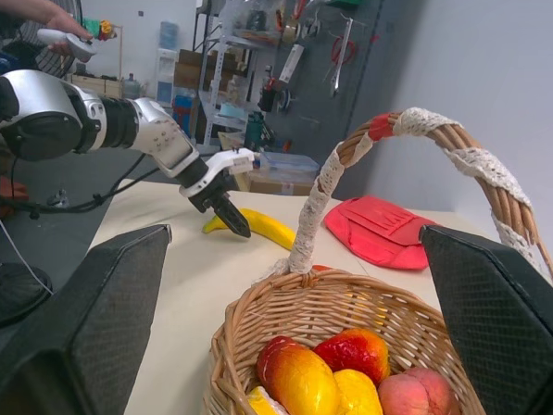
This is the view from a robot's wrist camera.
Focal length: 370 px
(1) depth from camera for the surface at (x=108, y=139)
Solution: 39.6 cm
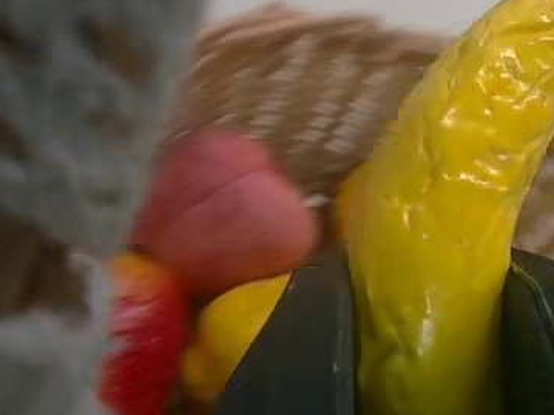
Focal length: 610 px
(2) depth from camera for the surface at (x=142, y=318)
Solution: 18.8 cm
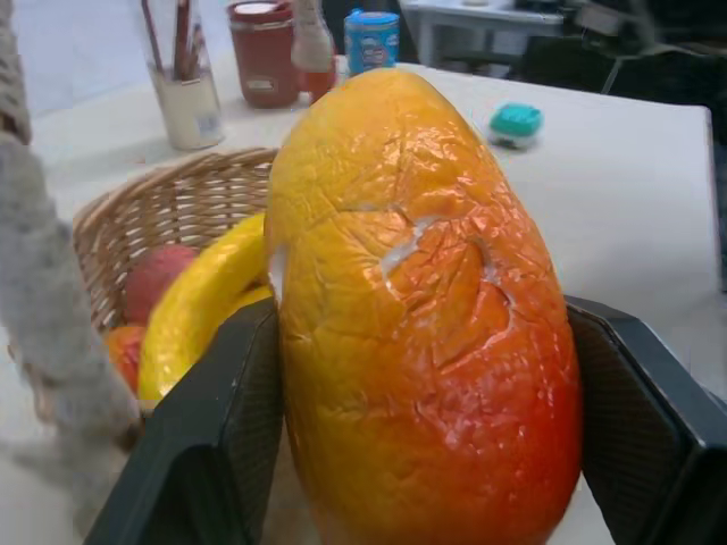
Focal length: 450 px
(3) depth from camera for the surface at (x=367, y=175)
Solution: 7.7 cm
